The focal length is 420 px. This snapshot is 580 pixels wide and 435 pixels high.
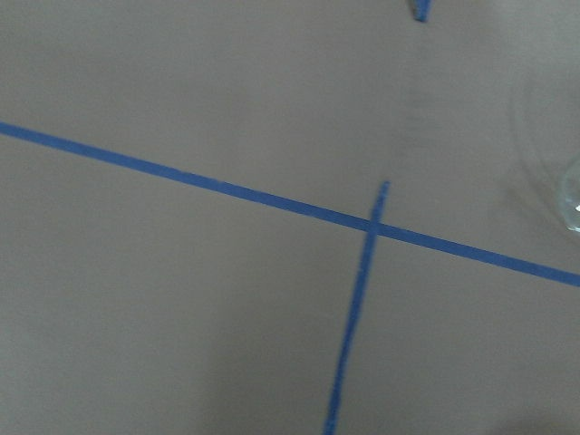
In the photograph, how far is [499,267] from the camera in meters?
0.35

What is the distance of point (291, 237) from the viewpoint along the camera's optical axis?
352 millimetres

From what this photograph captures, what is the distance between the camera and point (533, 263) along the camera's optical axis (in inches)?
13.59

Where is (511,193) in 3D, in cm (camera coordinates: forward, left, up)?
(34.7, -18.3, 2.1)

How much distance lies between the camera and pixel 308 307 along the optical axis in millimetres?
351

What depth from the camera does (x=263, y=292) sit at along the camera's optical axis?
0.35 m

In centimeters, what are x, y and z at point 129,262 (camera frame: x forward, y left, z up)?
(35.7, 13.7, -3.7)

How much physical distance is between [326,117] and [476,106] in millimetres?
124

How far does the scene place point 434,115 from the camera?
350 millimetres

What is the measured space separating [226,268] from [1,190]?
0.680ft

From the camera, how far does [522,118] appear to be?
0.35 m

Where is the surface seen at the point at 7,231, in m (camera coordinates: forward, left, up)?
(0.362, 0.244, -0.011)

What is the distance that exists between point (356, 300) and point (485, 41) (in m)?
0.24

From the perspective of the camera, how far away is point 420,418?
0.35 m

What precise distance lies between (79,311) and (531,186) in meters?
0.39

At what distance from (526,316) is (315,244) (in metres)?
0.18

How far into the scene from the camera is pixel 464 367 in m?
0.34

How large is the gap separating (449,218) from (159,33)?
291 millimetres
